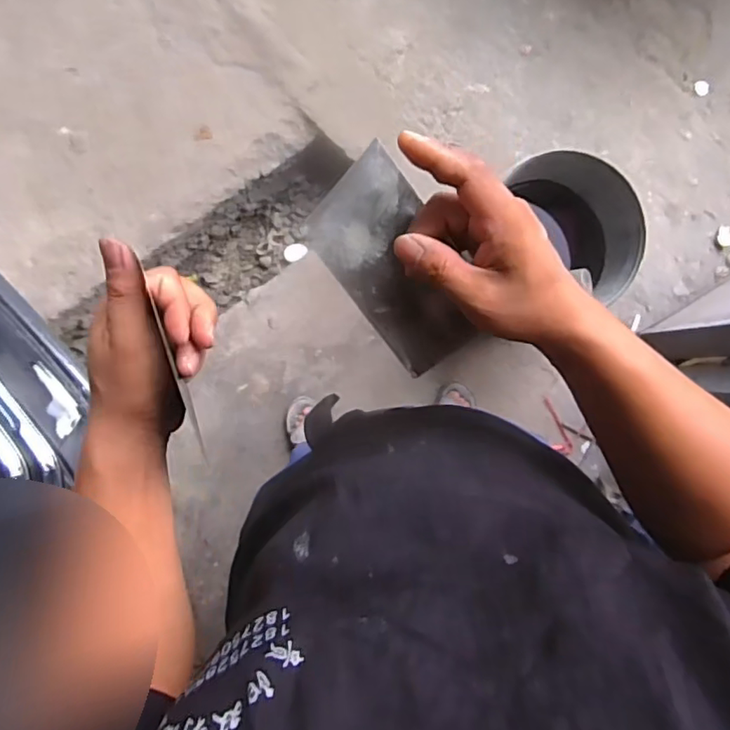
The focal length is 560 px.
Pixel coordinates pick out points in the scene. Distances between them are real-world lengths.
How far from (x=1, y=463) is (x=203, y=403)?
0.70 meters

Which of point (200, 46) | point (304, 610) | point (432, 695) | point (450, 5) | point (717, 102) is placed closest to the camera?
point (432, 695)

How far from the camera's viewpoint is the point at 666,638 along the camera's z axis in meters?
0.22

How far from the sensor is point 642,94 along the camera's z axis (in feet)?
5.06

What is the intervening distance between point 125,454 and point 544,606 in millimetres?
246

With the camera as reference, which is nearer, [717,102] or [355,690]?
[355,690]

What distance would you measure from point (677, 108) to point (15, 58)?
173.5 cm

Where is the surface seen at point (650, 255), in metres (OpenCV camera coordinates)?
(0.763, -0.292, 1.499)

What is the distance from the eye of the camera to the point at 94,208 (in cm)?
133.6

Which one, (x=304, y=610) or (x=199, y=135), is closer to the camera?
(x=304, y=610)

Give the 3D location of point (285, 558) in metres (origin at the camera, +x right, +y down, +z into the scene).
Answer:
(-0.048, 0.117, 0.338)

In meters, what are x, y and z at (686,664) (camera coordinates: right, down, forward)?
(0.123, 0.114, 0.213)

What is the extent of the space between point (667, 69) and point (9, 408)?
1797 mm

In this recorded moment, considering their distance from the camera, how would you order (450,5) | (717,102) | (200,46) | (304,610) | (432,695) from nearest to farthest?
1. (432,695)
2. (304,610)
3. (200,46)
4. (450,5)
5. (717,102)

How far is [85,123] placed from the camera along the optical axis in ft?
4.33

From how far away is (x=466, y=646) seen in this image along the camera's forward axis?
0.25 metres

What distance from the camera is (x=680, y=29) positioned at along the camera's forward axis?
1.58 metres

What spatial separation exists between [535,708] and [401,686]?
2.01 inches

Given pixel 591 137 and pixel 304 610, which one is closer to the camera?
pixel 304 610

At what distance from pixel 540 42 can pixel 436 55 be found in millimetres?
327

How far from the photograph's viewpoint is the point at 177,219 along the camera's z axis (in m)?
1.34

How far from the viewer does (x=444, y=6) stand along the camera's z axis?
1413 millimetres

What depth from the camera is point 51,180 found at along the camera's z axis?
4.353ft
